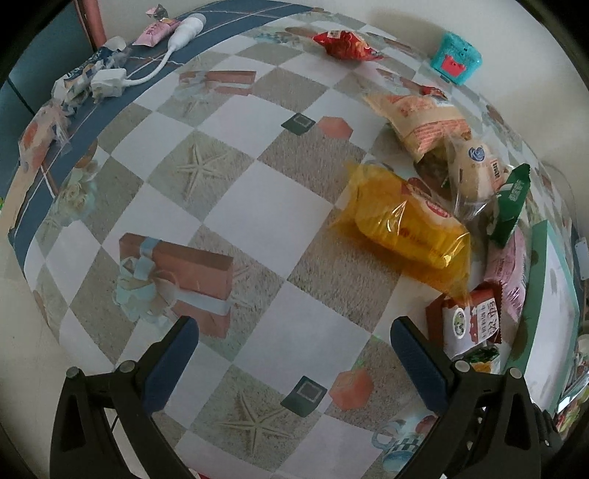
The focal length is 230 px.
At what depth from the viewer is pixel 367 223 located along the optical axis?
124 mm

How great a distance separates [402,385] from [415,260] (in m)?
0.092

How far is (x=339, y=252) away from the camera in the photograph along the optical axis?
0.484ft

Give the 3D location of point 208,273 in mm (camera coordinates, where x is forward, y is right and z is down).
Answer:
(136, -53, 12)

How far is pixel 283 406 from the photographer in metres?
0.119

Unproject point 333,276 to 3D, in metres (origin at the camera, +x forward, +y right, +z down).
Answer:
(0.143, 0.025, 0.015)

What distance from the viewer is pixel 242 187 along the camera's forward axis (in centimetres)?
15.1

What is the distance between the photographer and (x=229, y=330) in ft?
0.422

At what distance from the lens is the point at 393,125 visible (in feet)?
0.453

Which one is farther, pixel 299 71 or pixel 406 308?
pixel 299 71

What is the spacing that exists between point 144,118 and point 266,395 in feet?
0.854

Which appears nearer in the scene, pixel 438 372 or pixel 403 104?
pixel 438 372

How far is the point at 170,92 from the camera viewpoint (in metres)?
0.169

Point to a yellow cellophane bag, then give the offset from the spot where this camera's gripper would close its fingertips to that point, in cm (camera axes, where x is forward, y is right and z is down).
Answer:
(405, 225), offset (-1.5, 6.3, -5.0)

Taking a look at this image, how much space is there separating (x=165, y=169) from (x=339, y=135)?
145 mm

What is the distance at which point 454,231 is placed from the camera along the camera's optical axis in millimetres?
108

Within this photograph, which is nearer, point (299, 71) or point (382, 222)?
point (382, 222)

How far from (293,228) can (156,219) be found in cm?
9.9
